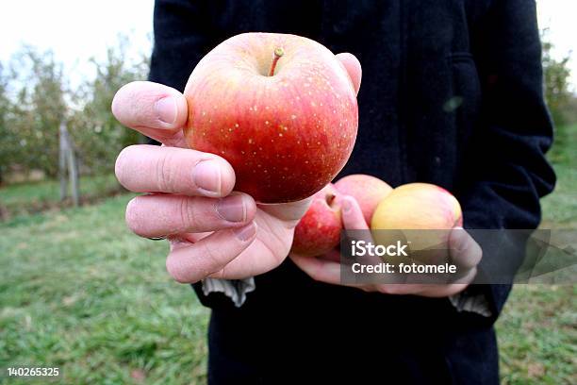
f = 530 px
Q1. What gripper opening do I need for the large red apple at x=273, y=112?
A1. ~8.2 cm.

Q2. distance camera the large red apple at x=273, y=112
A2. ~24.1 cm.

